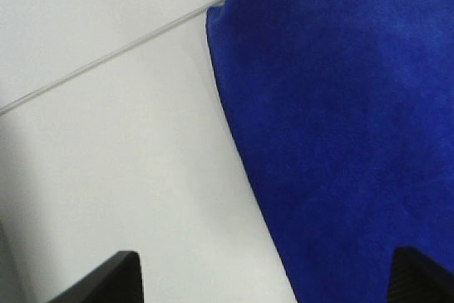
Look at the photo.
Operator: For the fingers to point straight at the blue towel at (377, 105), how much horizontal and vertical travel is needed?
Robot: I'd say 7.6 centimetres right and 1.8 centimetres up.
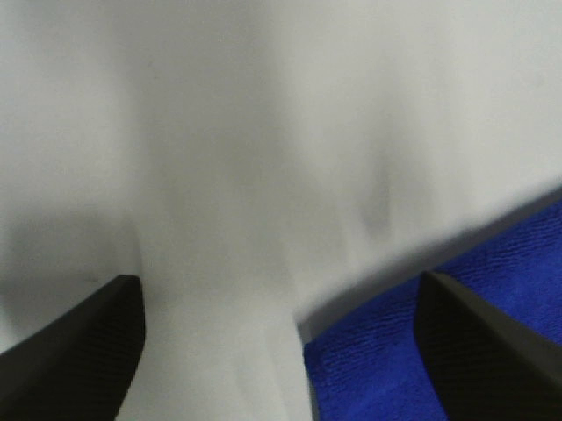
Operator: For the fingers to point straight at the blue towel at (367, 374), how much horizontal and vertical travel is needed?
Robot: I'd say 3.0 centimetres right and 3.9 centimetres down.
